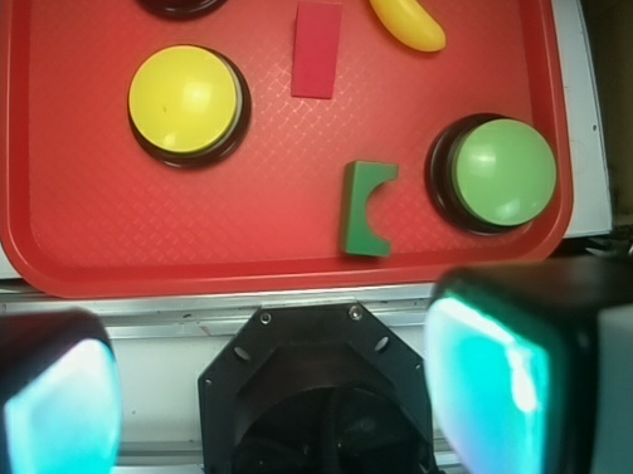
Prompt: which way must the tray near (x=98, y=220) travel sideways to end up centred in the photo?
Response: right

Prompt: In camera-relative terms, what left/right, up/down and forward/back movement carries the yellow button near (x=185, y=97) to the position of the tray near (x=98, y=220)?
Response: 68 mm to the left, 80 mm down, 31 mm forward

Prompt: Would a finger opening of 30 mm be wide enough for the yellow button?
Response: nope

